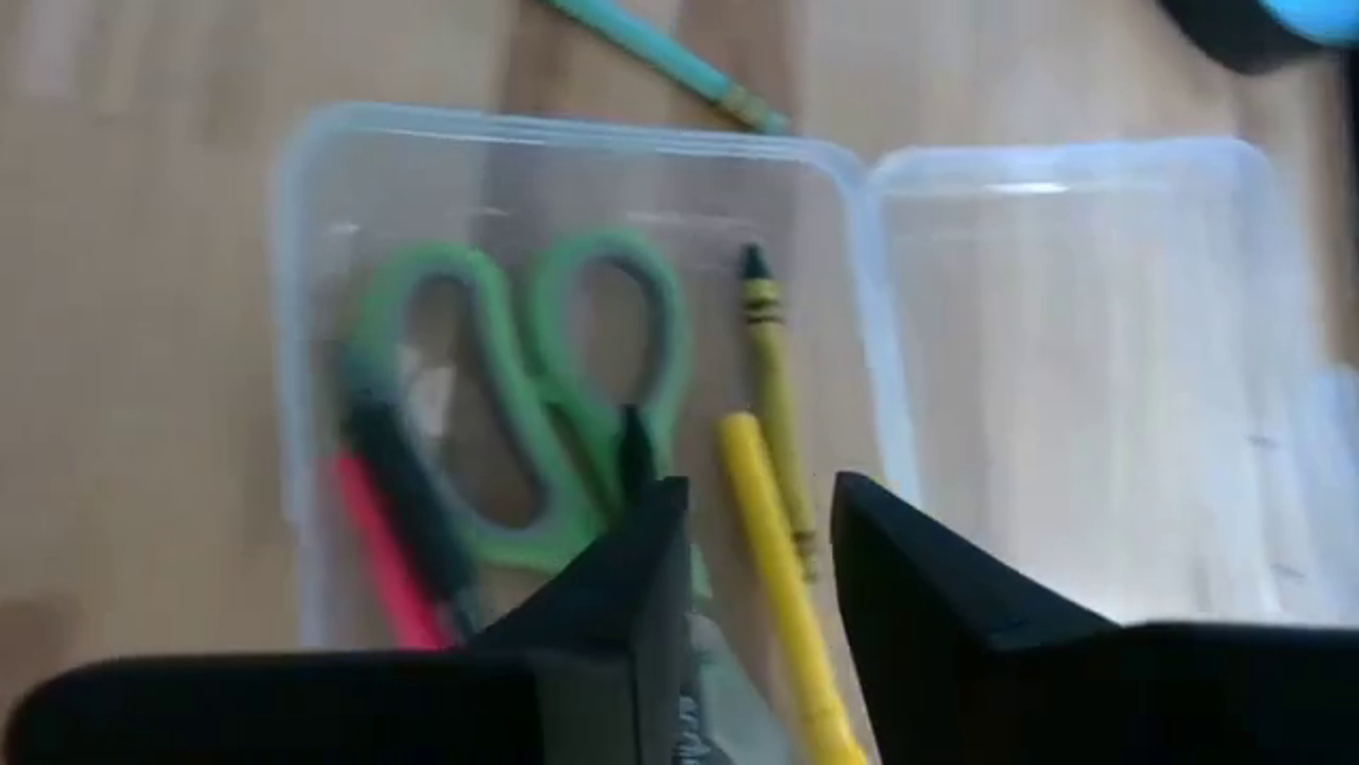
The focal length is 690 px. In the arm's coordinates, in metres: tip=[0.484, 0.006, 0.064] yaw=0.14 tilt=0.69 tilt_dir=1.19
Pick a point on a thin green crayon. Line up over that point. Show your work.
Thin green crayon: at (769, 394)
Going straight down, the gripper lands at: (639, 515)
Gap right in the picture ≈ 0.033 m
Gap up in the picture ≈ 0.032 m
Picture right, in the arm's axes = (cos(yaw), sin(yaw)) = (cos(0.14), sin(0.14)) = (0.990, 0.140)
Picture up, in the arm's axes = (-sin(yaw), cos(yaw)) = (-0.140, 0.990)
Move = gap right × picture right + gap up × picture up = 0.033 × (0.990, 0.140) + 0.032 × (-0.140, 0.990) = (0.028, 0.036) m
Target = tip + move = (0.484, 0.006) + (0.028, 0.036) = (0.512, 0.042) m
Distance to move = √(0.028² + 0.036²) = 0.046 m
Lined up to begin with (within 0.02 m)? 0.046 ≥ 0.02, so no
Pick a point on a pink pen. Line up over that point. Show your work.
Pink pen: at (385, 557)
Going straight down, the gripper lands at: (639, 515)
Gap right in the picture ≈ -0.055 m
Gap up in the picture ≈ -0.009 m
Picture right, in the arm's axes = (cos(yaw), sin(yaw)) = (cos(0.14), sin(0.14)) = (0.990, 0.140)
Picture up, in the arm's axes = (-sin(yaw), cos(yaw)) = (-0.140, 0.990)
Move = gap right × picture right + gap up × picture up = -0.055 × (0.990, 0.140) + (-0.009) × (-0.140, 0.990) = (-0.053, -0.017) m
Target = tip + move = (0.484, 0.006) + (-0.053, -0.017) = (0.431, -0.011) m
Distance to move = √((-0.053)² + (-0.017)²) = 0.056 m
Lined up to begin with (within 0.02 m)? 0.056 ≥ 0.02, so no
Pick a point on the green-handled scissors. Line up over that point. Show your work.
Green-handled scissors: at (542, 404)
Going straight down, the gripper lands at: (639, 515)
Gap right in the picture ≈ -0.026 m
Gap up in the picture ≈ 0.024 m
Picture right, in the arm's axes = (cos(yaw), sin(yaw)) = (cos(0.14), sin(0.14)) = (0.990, 0.140)
Picture up, in the arm's axes = (-sin(yaw), cos(yaw)) = (-0.140, 0.990)
Move = gap right × picture right + gap up × picture up = -0.026 × (0.990, 0.140) + 0.024 × (-0.140, 0.990) = (-0.029, 0.020) m
Target = tip + move = (0.484, 0.006) + (-0.029, 0.020) = (0.455, 0.026) m
Distance to move = √((-0.029)² + 0.020²) = 0.035 m
Lined up to begin with (within 0.02 m)? 0.035 ≥ 0.02, so no
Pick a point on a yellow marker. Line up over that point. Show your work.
Yellow marker: at (784, 562)
Going straight down, the gripper lands at: (639, 515)
Gap right in the picture ≈ 0.030 m
Gap up in the picture ≈ -0.010 m
Picture right, in the arm's axes = (cos(yaw), sin(yaw)) = (cos(0.14), sin(0.14)) = (0.990, 0.140)
Picture up, in the arm's axes = (-sin(yaw), cos(yaw)) = (-0.140, 0.990)
Move = gap right × picture right + gap up × picture up = 0.030 × (0.990, 0.140) + (-0.010) × (-0.140, 0.990) = (0.031, -0.006) m
Target = tip + move = (0.484, 0.006) + (0.031, -0.006) = (0.515, 0.000) m
Distance to move = √(0.031² + (-0.006)²) = 0.032 m
Lined up to begin with (within 0.02 m)? 0.032 ≥ 0.02, so no
